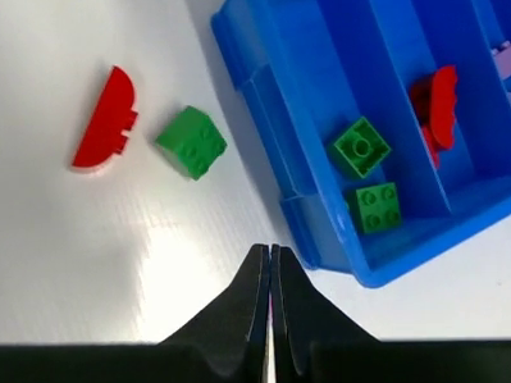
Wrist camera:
### Nudge the green brick at x=374, y=205 a little rightward in the picture: are the green lego at x=191, y=141 and the green brick at x=374, y=205 then closer together or further apart?
Further apart

### Would shifting the green brick at x=374, y=205 a little to the left in the picture bring it closer to the green lego at x=191, y=141 there?
Yes

